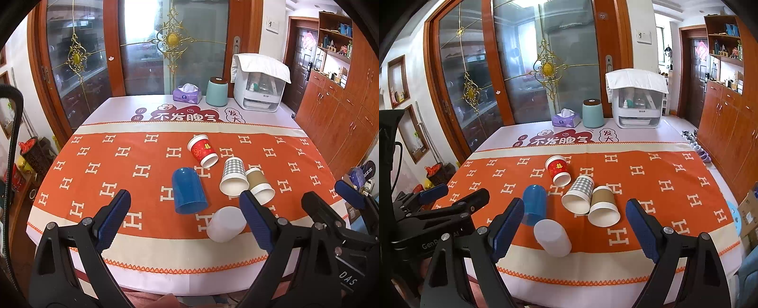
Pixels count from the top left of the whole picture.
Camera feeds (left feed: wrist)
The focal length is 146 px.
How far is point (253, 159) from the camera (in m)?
0.466
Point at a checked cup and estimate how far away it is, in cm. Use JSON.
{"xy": [233, 176], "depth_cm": 32.8}
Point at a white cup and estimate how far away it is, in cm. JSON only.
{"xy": [226, 224], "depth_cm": 22.6}
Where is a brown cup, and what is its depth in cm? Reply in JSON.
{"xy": [259, 186], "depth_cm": 30.9}
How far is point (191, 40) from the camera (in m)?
0.648
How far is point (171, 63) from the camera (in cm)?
74.7
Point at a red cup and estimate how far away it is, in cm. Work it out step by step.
Pixel: (203, 150)
Edges: (193, 137), (214, 164)
Span in pixels = sqrt((214 - 193)^2 + (164 - 137)^2) = 34 px
True span: about 10.3 cm
Distance = focal length * true span / span in pixels = 146 * 10.3 / 34 = 44.2 cm
